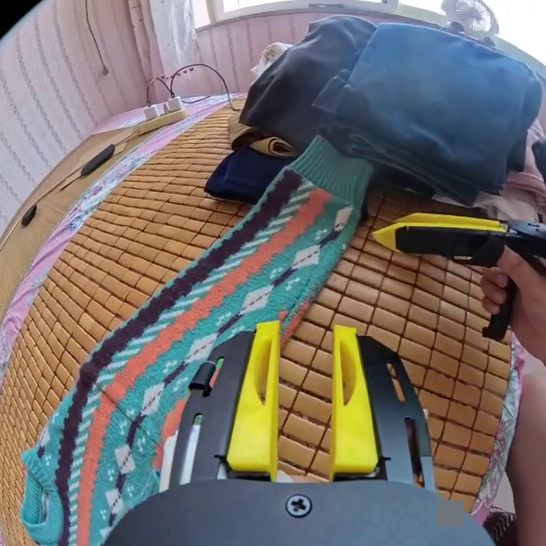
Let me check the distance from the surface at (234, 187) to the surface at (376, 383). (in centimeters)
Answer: 30.3 cm
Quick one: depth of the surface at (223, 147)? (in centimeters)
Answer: 46.7 cm
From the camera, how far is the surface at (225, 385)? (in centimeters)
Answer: 7.9 cm
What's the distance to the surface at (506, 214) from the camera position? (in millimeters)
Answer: 225 mm
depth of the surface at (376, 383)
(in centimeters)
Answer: 7.4 cm
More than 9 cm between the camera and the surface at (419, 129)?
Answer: yes
